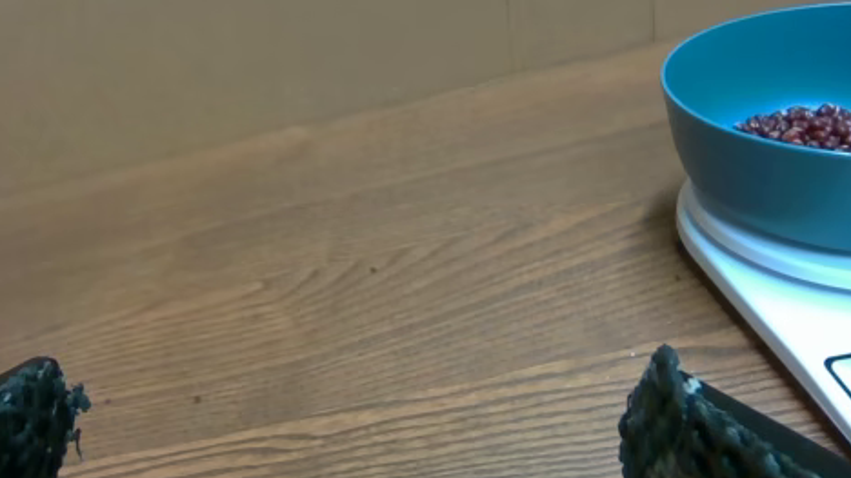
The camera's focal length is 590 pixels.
Must the jaws be moved left so they line up with the bowl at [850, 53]? no
Left/right offset of the scale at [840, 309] with respect to the end effector (mm)? Digits only. Count left as positive. -210
How deep is the bowl relative to the fingertips, in the gripper's pointing direction (mm)? Digits only. 258
how much further does the gripper need to advance to be level with the scale
Give it in mm. Digits only. 135
